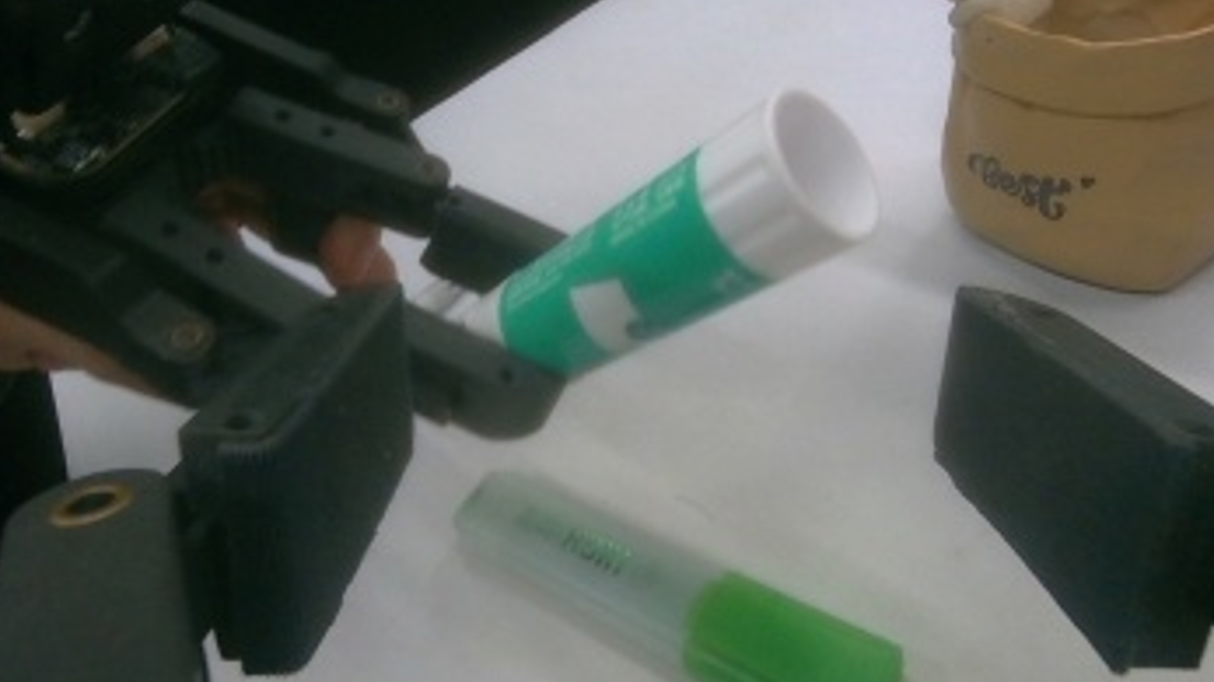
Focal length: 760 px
Input: Actual length of the glue stick seen at column 760, row 201, please.
Output: The longest side of the glue stick seen at column 760, row 201 is approximately 6.9 centimetres.
Input: camera to the paper-bag pot distance pls
Output: The depth of the paper-bag pot is 17.8 centimetres.
Input: Which of the translucent green highlighter or the glue stick seen at column 760, row 201 is the shorter distance from the camera?
Output: For the translucent green highlighter versus the glue stick seen at column 760, row 201, closer to the camera is the glue stick.
Input: The glue stick seen at column 760, row 201 width?
Output: In reality, the glue stick seen at column 760, row 201 is 2.2 centimetres wide.
